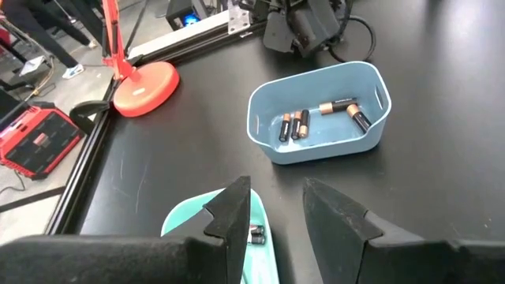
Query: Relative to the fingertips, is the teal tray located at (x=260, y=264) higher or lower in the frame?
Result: lower
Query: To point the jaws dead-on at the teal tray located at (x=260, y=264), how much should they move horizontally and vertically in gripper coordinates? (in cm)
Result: left by 0.4 cm and down by 14.7 cm
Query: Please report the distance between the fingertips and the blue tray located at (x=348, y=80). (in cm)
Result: 24.6 cm
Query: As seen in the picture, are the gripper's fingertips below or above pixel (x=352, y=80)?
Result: below
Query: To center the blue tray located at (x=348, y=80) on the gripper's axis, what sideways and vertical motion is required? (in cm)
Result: right by 10.3 cm and up by 2.3 cm
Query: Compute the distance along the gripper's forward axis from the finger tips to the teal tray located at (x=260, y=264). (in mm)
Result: 104 mm
